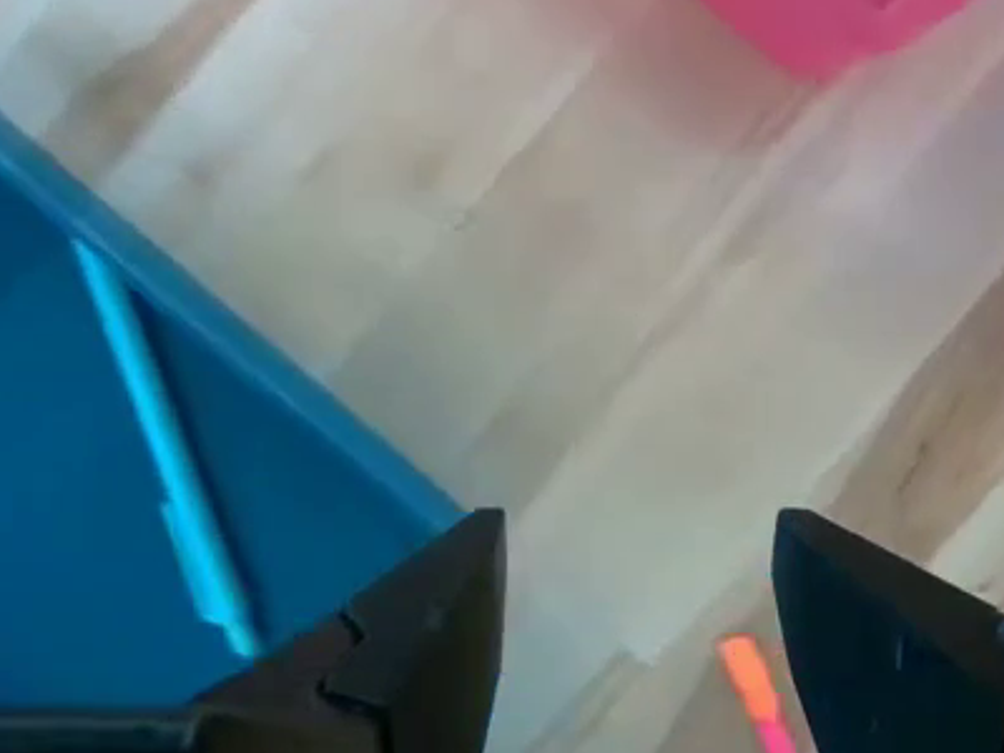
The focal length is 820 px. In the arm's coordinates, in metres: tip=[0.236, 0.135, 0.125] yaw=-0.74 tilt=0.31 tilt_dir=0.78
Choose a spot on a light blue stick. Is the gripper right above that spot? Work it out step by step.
Light blue stick: at (161, 453)
Going straight down, the gripper lands at: (607, 456)
Gap right in the image ≈ -0.131 m
Gap up in the image ≈ 0.002 m
Image right, in the arm's axes = (cos(yaw), sin(yaw)) = (cos(-0.74), sin(-0.74)) = (0.738, -0.674)
Image up, in the arm's axes = (-sin(yaw), cos(yaw)) = (0.674, 0.738)
Move = gap right × image right + gap up × image up = -0.131 × (0.738, -0.674) + 0.002 × (0.674, 0.738) = (-0.095, 0.090) m
Goal = tip + move = (0.236, 0.135) + (-0.095, 0.090) = (0.141, 0.225) m
Length of the move = √((-0.095)² + 0.090²) = 0.131 m
Lined up (within 0.02 m)? 0.131 ≥ 0.02, so no
